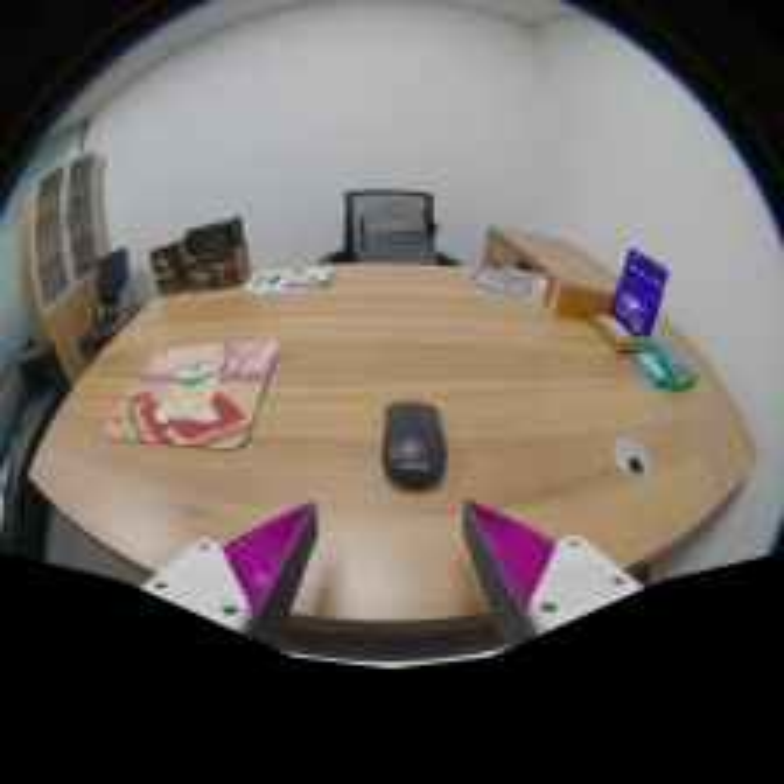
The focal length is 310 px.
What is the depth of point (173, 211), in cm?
139.4
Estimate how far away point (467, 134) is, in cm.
124.6
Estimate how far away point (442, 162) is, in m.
1.380
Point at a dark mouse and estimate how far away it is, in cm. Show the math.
Pixel: (414, 446)
Endpoints: (386, 444), (442, 444)
Apparent size = 442 - 386 = 56 px
Real size ≈ 5.2 cm
Distance = focal length * real size / apparent size = 310 * 5.2 / 56 = 28.8 cm
